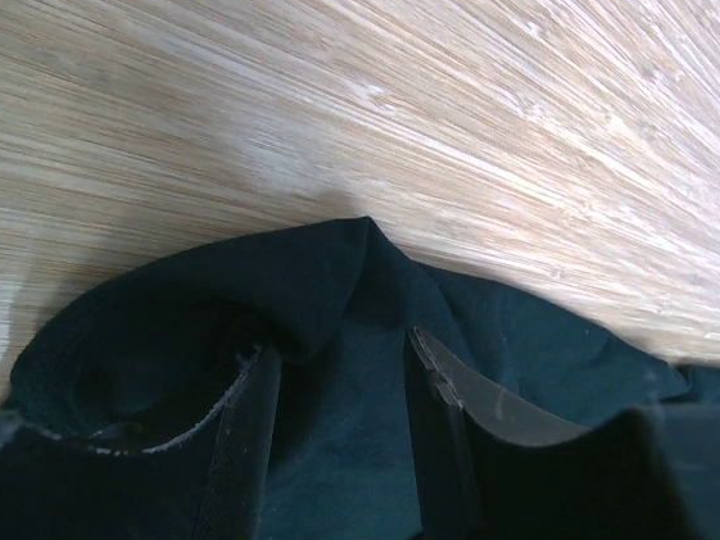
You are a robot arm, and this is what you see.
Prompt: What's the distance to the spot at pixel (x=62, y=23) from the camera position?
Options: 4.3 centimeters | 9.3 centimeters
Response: 9.3 centimeters

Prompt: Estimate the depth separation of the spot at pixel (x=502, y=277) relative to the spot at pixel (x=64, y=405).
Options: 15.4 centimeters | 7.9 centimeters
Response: 7.9 centimeters

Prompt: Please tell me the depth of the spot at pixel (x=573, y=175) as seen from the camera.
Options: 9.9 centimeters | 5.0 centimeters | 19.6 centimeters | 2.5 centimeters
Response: 19.6 centimeters

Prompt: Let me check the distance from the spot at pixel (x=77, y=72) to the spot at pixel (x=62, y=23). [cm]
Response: 0.9 centimeters

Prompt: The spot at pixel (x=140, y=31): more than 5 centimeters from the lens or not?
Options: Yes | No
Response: Yes

